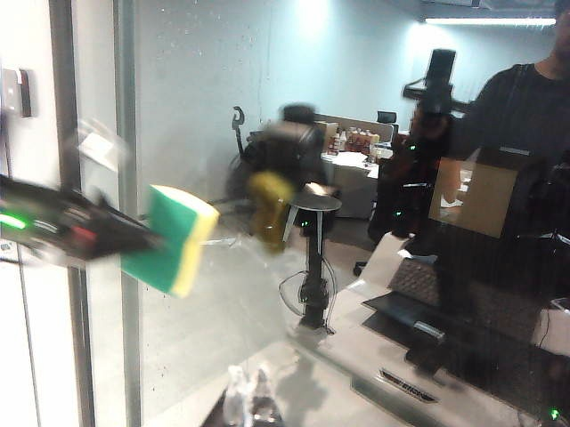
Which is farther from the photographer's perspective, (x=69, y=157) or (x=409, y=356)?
(x=409, y=356)

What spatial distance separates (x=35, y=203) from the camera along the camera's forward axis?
357 mm

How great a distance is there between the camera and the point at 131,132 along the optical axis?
709mm

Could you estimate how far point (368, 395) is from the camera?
0.964m

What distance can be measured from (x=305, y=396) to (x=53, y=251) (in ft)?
2.477

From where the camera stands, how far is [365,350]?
3.623 ft

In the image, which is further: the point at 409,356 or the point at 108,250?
the point at 409,356

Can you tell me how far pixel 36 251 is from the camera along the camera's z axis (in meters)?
0.363

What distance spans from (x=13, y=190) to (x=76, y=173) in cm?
32.5

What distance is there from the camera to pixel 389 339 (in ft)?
3.814

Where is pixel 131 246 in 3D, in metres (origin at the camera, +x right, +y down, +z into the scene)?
(-0.158, 0.035, 0.405)

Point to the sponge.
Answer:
(171, 240)

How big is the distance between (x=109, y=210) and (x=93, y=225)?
0.034 m

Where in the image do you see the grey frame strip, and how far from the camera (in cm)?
[129,116], 69.7 cm

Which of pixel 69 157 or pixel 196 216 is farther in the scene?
pixel 69 157

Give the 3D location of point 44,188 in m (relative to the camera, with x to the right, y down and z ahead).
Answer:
(-0.229, -0.022, 0.380)

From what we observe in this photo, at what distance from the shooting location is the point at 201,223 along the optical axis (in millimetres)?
413

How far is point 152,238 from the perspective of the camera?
1.384ft

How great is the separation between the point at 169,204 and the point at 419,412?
31.36 inches
